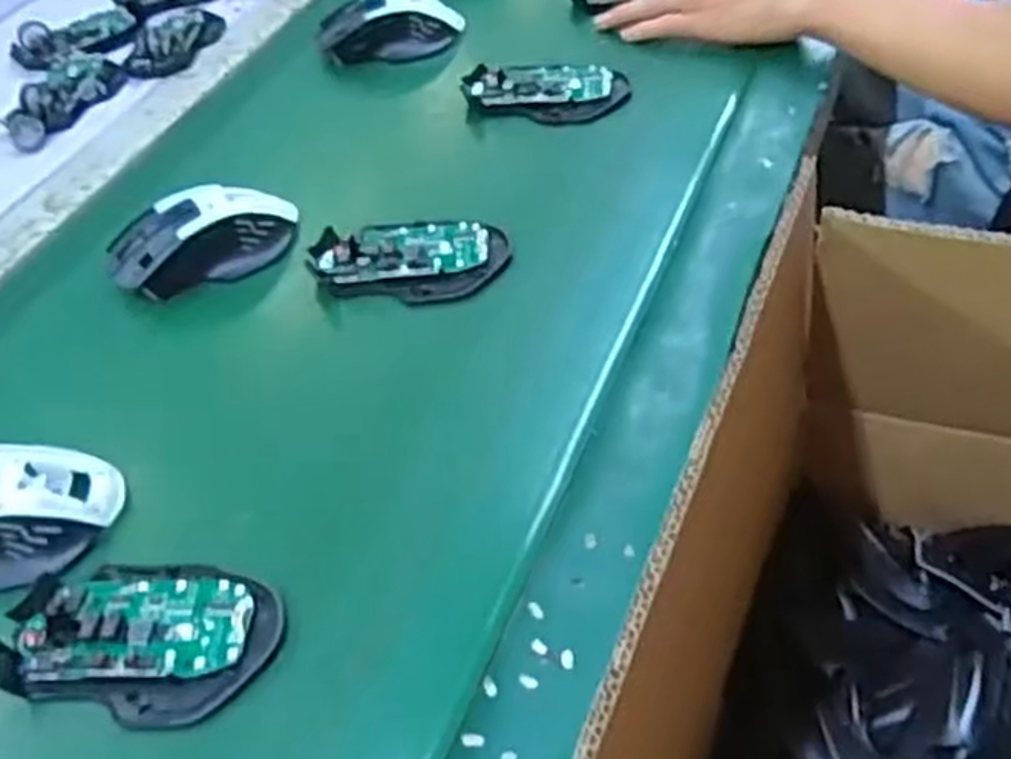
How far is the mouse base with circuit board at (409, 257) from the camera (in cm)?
59.6
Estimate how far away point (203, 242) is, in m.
0.600
